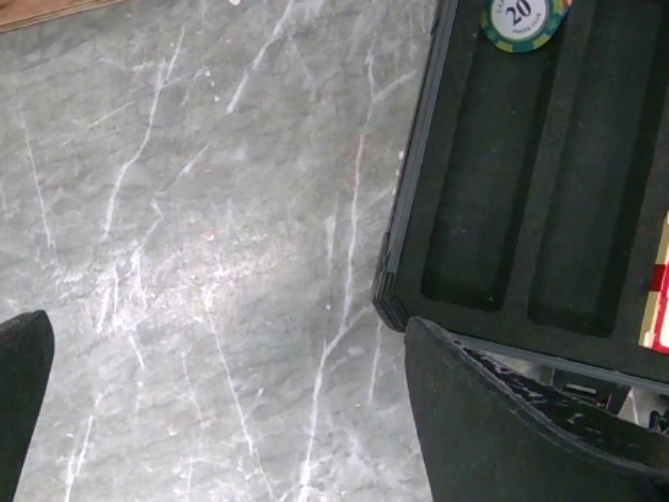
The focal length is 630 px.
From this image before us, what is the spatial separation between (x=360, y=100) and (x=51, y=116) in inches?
7.22

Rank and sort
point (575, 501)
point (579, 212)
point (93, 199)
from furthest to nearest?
1. point (93, 199)
2. point (579, 212)
3. point (575, 501)

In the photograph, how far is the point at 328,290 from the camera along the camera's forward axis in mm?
361

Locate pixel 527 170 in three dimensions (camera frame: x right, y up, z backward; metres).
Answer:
(0.094, 0.040, -0.325)

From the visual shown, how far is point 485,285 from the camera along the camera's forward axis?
1.084 ft

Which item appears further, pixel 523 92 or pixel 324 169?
pixel 324 169

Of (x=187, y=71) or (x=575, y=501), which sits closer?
(x=575, y=501)

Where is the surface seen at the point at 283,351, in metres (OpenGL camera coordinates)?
(-0.030, -0.058, -0.358)

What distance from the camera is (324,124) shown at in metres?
0.364

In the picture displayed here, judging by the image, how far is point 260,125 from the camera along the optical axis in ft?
1.188

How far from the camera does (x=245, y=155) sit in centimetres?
36.1

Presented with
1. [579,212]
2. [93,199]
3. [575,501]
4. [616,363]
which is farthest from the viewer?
[93,199]

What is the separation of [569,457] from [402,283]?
233 millimetres

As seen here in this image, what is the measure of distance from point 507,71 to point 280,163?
5.07 inches

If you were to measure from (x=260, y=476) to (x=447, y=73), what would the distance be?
9.45 inches

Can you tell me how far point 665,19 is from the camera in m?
0.333

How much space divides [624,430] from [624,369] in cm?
24.3

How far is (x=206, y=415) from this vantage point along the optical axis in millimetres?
355

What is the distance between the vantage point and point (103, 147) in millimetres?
357

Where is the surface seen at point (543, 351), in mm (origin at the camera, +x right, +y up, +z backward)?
(97, -48, -311)

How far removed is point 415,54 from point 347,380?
7.50 inches

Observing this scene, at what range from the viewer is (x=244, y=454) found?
0.355 meters
